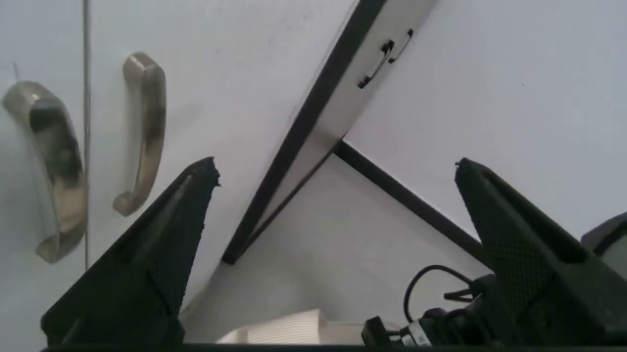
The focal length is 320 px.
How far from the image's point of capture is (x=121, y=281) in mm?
74

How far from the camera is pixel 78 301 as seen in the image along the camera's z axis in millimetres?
69

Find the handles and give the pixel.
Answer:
[152, 127]

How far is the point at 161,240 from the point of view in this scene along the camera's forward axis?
0.086 meters

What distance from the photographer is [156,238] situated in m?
0.085

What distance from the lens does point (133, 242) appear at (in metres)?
0.085

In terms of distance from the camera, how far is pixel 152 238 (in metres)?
0.086

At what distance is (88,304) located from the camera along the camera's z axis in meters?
0.068
